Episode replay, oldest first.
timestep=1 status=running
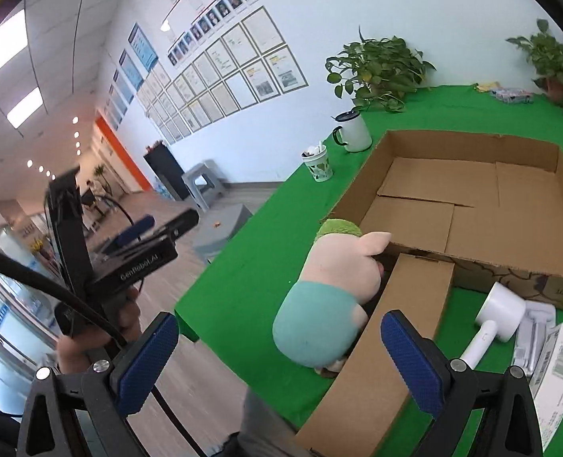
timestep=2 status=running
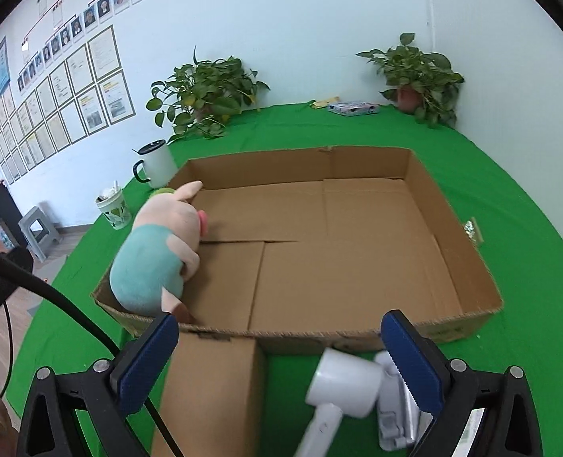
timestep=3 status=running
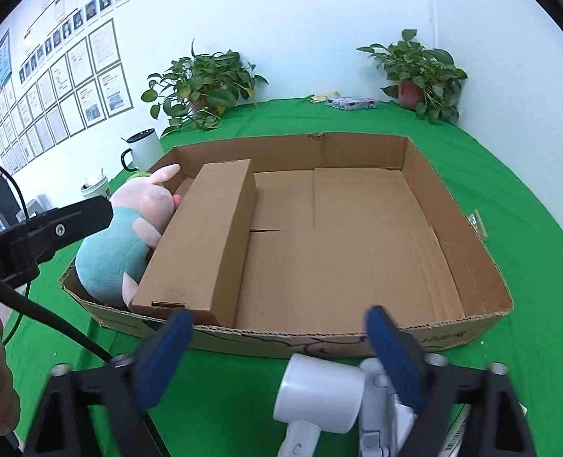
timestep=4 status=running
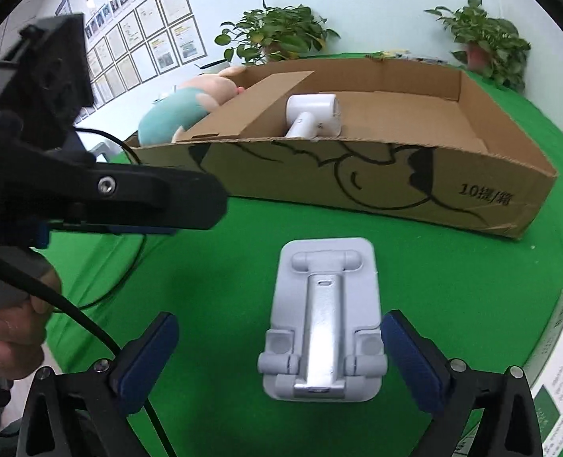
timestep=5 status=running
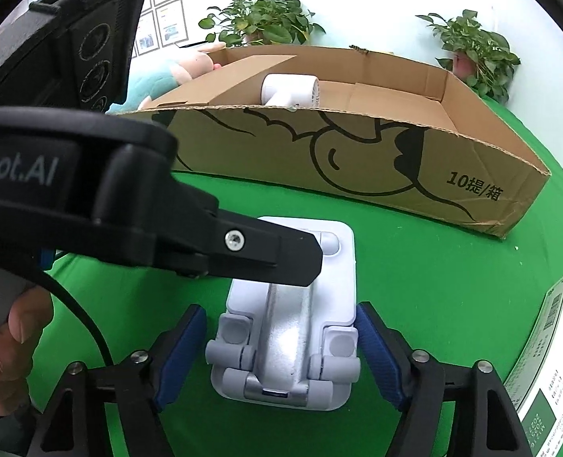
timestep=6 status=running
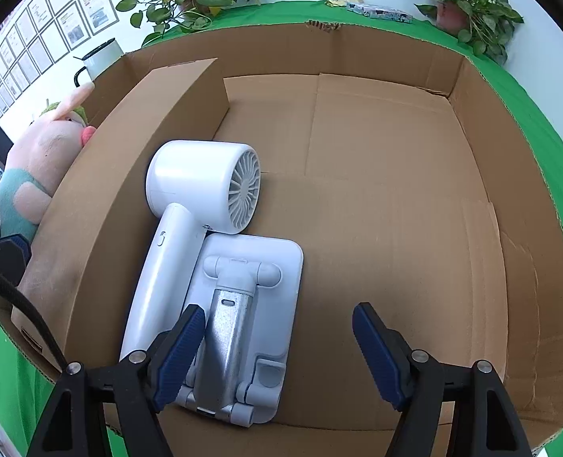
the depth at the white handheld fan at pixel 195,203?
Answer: approx. 0.136 meters
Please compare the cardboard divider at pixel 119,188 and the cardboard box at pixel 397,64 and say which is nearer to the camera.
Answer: the cardboard divider
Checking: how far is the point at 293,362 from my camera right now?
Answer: approx. 0.132 meters
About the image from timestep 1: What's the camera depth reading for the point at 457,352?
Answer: approx. 0.220 meters
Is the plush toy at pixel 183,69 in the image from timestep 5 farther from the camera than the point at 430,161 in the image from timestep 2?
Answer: no
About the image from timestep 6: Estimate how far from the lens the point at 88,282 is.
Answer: approx. 0.100 meters
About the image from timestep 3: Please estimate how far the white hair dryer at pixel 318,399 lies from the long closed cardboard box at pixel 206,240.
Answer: approx. 0.189 meters
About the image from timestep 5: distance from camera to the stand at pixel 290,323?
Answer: approx. 0.106 meters
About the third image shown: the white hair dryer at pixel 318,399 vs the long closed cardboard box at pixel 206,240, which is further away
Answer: the long closed cardboard box
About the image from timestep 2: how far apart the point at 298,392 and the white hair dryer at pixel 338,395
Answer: approx. 0.056 meters
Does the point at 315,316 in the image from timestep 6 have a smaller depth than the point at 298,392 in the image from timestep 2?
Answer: yes
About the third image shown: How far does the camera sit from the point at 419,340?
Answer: approx. 0.168 meters
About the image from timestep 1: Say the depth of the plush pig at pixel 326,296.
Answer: approx. 0.274 meters
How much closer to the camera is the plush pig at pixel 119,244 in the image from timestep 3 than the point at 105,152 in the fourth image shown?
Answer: 1.942 meters
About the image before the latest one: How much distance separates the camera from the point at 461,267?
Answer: approx. 0.144 meters
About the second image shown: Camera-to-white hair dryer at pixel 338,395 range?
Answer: approx. 0.158 meters
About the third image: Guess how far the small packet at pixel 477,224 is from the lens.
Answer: approx. 0.314 meters
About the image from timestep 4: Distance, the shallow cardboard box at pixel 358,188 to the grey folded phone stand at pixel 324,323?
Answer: approx. 0.113 meters
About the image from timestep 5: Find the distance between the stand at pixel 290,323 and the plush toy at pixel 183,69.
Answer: approx. 0.315 meters
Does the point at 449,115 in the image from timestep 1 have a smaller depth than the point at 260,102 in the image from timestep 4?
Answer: no
